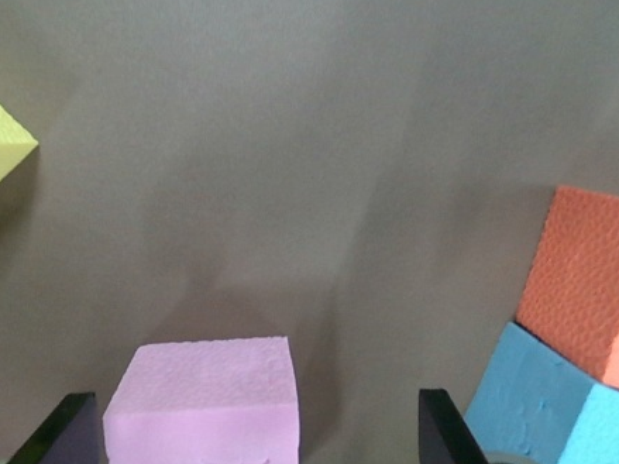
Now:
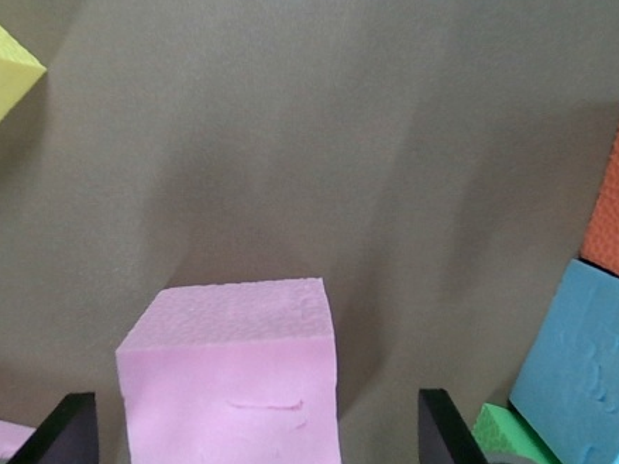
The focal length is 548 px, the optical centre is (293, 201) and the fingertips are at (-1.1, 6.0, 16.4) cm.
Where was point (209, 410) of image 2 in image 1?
out of view
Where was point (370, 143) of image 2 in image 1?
[333, 216]
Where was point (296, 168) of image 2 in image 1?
[266, 238]
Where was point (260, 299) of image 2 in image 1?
[231, 360]
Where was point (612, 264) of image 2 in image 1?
[540, 331]
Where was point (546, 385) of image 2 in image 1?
[483, 437]
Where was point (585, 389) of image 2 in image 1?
[515, 443]
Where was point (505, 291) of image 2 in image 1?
[450, 349]
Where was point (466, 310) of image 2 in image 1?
[415, 366]
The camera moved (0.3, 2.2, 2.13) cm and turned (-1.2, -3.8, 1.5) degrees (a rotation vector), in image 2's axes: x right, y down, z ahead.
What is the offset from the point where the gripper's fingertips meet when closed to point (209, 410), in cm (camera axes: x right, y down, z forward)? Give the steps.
Same point in image 1: out of view, so can't triangulate
Depth by eye ≈ 14.3 cm
Right of the camera = (x − centre x) × depth / focal length = (209 − 293) × 14.3 / 548 = -2.2 cm
Down from the camera = (y − centre y) × depth / focal length = (410 − 201) × 14.3 / 548 = 5.5 cm
From the fingertips = (right, down, depth) − fingertips = (-2.2, 5.5, 14.3) − (-1.1, 6.0, 16.4) = (-1.1, -0.5, -2.1) cm
Between the fingers? yes
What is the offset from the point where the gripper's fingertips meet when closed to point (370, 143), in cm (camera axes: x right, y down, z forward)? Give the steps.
Same point in image 1: (333, 216)
Lens distortion: small
Corrected for the turn = (333, 216) rotated by (1.2, 3.8, -1.5) degrees = (370, 203)
Shift in y = 203 − 143 = 60 px
Pixels from centre = 203 − 201 = 2 px
Depth = (focal length × move down − pixels from centre × move ahead) / shift = (548 × 2.2 − 2 × 2.13) / 60 = (1205.6 − 4.26) / 60 = 1201.34 / 60 = 20.0 cm
Right of the camera = (x − centre x) × depth / focal length = (370 − 293) × 20.0 / 548 = 2.8 cm
Down from the camera = (y − centre y) × depth / focal length = (143 − 201) × 20.0 / 548 = -2.1 cm
From the fingertips = (right, down, depth) − fingertips = (2.8, -2.1, 20.0) − (-1.1, 6.0, 16.4) = (3.9, -8.1, 3.6) cm
Between the fingers? no
